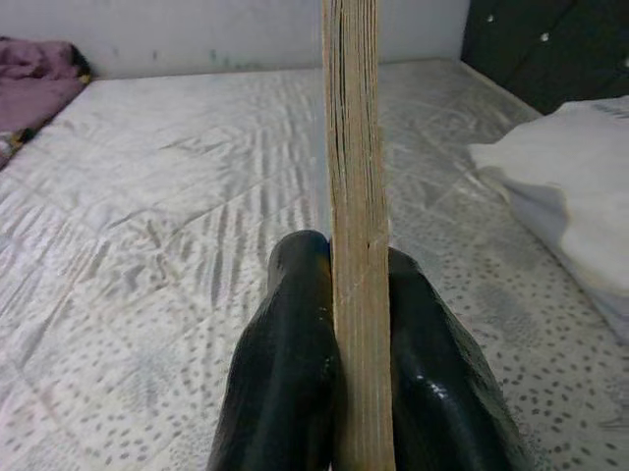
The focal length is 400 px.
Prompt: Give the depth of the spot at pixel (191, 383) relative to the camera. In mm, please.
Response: 446 millimetres

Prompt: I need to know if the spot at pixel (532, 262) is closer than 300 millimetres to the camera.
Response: No

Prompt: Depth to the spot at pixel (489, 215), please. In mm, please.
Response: 695 millimetres

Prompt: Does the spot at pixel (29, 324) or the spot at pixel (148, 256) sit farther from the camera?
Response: The spot at pixel (148, 256)

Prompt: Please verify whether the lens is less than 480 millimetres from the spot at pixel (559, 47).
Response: No

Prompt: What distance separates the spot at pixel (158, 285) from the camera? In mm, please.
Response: 569 millimetres

